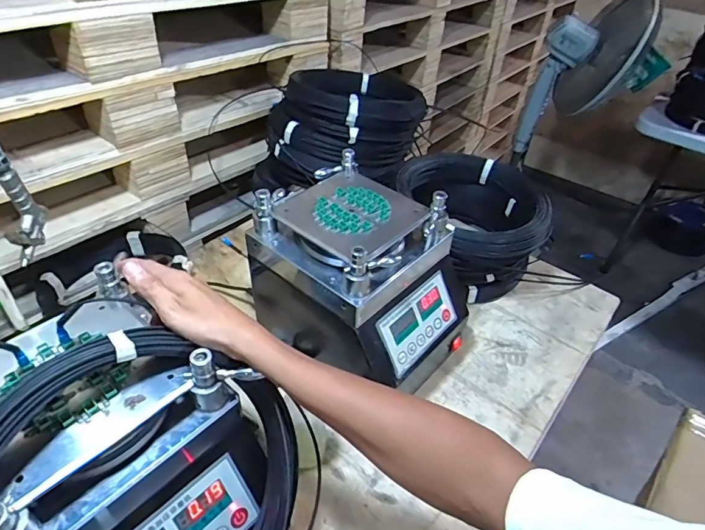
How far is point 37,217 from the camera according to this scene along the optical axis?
0.65 m

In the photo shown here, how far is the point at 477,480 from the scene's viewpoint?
36.8 centimetres

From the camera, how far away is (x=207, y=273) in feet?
3.16

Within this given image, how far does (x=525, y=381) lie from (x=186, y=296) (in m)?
0.60

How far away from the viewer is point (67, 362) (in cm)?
38.7

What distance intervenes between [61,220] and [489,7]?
161.1 cm

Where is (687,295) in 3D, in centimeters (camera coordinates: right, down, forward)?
(155.8, 14.3, 212.8)

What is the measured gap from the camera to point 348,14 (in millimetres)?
1163

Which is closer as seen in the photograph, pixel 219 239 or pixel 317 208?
pixel 317 208

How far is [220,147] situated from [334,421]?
3.245 feet

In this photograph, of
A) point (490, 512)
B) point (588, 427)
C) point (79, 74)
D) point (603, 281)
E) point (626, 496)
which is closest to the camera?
point (490, 512)

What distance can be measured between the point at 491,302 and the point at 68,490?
2.500ft

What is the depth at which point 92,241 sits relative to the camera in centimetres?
96.0

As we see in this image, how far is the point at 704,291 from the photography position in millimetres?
2207

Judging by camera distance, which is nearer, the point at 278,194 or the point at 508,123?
the point at 278,194

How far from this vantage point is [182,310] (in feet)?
1.43

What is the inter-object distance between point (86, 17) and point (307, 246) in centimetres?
52.4

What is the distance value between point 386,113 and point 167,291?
601 mm

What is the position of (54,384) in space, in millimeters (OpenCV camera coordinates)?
(-240, 96, 375)

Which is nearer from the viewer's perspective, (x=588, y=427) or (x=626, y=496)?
(x=626, y=496)

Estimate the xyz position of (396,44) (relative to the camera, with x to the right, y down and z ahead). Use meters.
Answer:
(0.149, -0.754, 1.577)

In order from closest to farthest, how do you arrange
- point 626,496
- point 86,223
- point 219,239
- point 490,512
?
point 490,512
point 86,223
point 219,239
point 626,496

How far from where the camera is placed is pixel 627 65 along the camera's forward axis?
1317 mm
